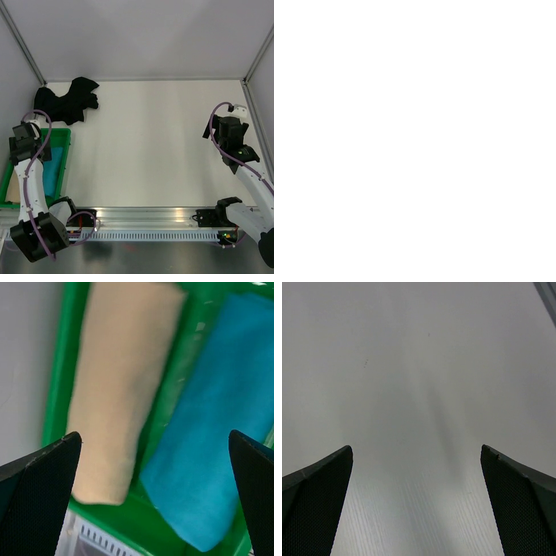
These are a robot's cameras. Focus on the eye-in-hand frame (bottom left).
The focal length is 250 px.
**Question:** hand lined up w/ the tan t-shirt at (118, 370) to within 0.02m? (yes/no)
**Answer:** no

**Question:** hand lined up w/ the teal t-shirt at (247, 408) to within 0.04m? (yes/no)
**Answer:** no

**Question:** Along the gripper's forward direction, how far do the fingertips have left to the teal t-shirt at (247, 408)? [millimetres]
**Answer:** Roughly 47mm ahead of the tips.

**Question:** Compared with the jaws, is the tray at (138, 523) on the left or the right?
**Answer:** Left, no doubt.

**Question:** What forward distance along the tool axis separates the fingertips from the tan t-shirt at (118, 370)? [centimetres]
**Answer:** 9.0cm ahead.

